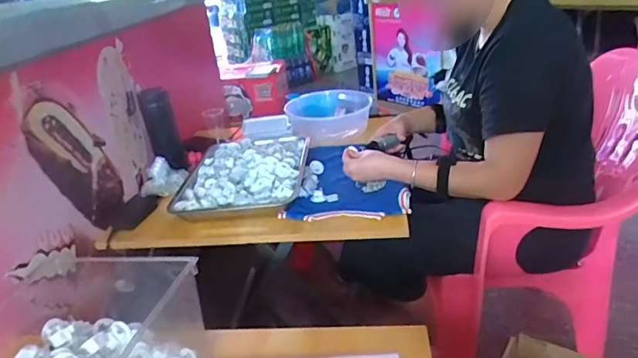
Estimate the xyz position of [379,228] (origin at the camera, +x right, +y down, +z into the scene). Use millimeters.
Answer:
(115, 95, 867)

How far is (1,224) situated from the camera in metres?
0.70

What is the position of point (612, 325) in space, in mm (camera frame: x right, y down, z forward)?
(769, 385, 1192)

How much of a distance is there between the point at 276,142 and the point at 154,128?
0.985ft

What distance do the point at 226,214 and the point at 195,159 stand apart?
0.32 m

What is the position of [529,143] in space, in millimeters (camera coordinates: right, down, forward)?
(381, -64, 825)

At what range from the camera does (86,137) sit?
90.9cm

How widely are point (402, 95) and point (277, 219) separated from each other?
166.8cm

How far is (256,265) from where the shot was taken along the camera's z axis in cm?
152.8

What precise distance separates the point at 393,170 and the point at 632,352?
2.683ft

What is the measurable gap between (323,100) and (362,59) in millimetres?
1269

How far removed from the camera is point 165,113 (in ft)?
3.62

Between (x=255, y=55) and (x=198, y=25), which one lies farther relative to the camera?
(x=255, y=55)

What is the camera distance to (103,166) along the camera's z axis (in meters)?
0.96

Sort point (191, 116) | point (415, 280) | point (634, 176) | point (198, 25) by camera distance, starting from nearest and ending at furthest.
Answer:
point (634, 176), point (415, 280), point (198, 25), point (191, 116)

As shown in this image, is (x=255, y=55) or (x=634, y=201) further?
(x=255, y=55)

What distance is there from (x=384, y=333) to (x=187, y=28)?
1264 millimetres

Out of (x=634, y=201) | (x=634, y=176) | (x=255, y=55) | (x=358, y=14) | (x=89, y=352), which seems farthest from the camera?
(x=358, y=14)

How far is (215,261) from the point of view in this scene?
152.5 cm

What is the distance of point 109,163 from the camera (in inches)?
38.58

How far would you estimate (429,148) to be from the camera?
1302 mm

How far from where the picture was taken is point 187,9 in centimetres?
146.1

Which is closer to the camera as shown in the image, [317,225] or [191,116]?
[317,225]
